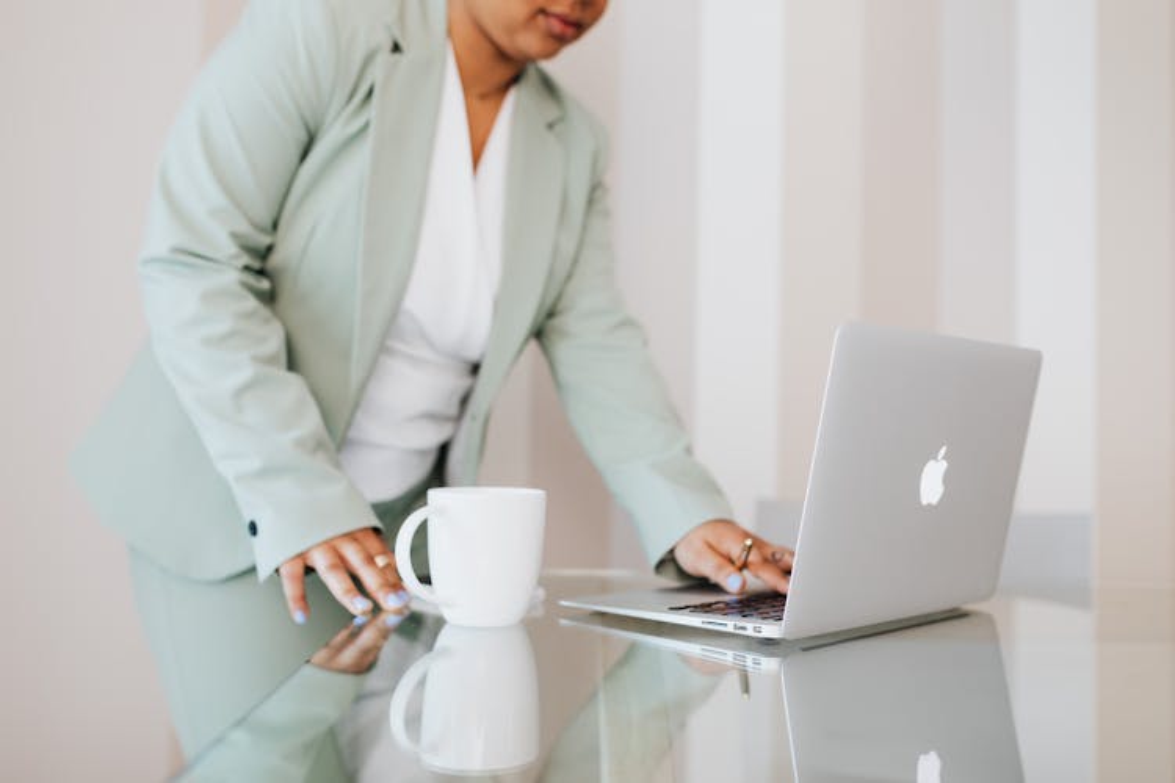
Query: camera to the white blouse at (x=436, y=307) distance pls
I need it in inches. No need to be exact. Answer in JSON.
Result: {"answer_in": 64}
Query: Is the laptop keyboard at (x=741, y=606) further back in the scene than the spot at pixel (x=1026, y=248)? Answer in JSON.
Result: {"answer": false}
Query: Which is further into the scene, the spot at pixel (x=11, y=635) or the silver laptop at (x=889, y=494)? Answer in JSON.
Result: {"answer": "spot at pixel (x=11, y=635)"}
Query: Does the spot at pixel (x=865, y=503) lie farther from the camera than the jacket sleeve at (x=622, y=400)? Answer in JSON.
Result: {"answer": false}
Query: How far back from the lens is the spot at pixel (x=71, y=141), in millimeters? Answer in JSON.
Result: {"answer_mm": 1808}
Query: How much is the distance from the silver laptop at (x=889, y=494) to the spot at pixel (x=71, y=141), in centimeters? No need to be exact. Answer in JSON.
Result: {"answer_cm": 113}
